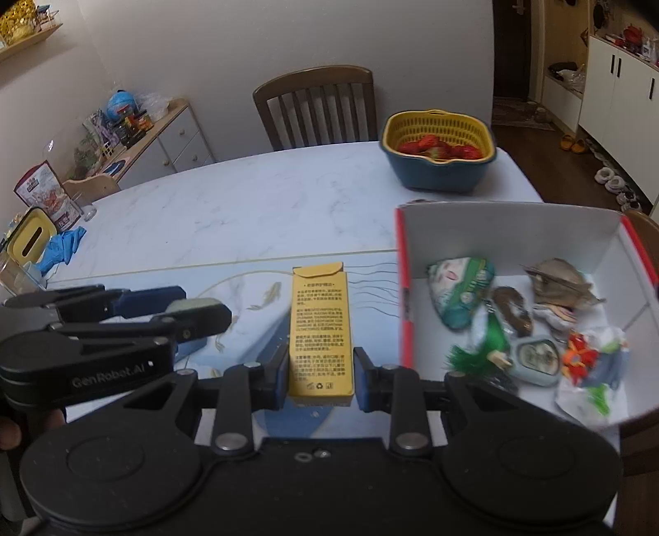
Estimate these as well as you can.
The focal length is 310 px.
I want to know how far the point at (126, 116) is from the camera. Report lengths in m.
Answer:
0.924 m
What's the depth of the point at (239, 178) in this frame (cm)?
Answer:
57.4 cm
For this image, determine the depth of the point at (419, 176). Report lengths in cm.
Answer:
40.4 cm
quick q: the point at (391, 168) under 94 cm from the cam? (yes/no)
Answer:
Yes
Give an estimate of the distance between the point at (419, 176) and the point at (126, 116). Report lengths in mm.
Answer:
1194 mm
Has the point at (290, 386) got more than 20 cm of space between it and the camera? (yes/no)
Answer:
No
